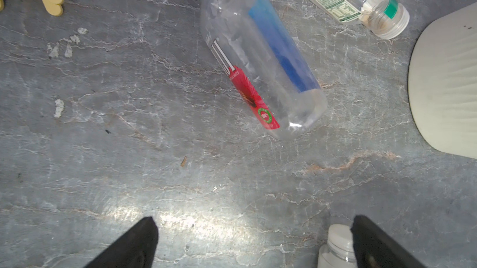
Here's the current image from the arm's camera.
**After the gripper moves 11 inches in its pointing direction, are the fingertips beyond the point level with the red label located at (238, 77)?**
Yes.

**Looking at this image, if the gripper moves 6.9 inches forward, will the fingertips travel beyond the bottle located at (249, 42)?**
Yes.

